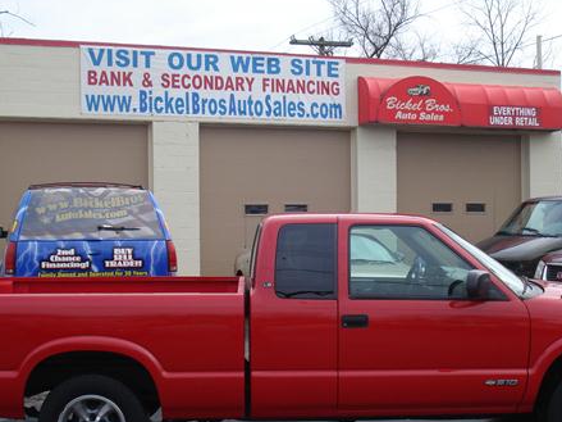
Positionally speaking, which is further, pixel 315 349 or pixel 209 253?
pixel 209 253

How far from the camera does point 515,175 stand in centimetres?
1730

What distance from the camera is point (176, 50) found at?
14.7 m

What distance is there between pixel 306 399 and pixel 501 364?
134 centimetres

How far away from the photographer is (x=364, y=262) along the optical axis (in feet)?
16.9

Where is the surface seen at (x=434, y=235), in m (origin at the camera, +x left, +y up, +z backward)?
(-1.09, -0.17, -5.18)

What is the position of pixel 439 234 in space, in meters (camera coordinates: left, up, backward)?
(-1.12, -0.16, -5.18)

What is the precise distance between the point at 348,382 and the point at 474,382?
0.85m

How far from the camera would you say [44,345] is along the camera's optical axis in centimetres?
476

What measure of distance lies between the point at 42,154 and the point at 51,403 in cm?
1052

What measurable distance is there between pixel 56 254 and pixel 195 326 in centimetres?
309

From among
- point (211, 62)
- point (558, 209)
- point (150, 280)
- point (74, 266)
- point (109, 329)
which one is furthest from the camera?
point (211, 62)

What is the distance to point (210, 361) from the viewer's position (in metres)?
4.84

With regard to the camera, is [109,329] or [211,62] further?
[211,62]

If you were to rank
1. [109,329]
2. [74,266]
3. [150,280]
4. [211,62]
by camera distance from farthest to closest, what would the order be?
[211,62] > [74,266] > [150,280] > [109,329]

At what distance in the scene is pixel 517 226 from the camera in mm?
12785

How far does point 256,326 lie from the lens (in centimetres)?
485

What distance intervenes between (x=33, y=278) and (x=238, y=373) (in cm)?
214

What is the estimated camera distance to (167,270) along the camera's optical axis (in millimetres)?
7664

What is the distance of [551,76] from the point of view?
17179mm

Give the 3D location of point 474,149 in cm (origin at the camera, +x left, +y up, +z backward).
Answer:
(-448, 142, -1702)

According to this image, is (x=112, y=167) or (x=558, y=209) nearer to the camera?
(x=558, y=209)

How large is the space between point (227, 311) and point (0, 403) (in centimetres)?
160
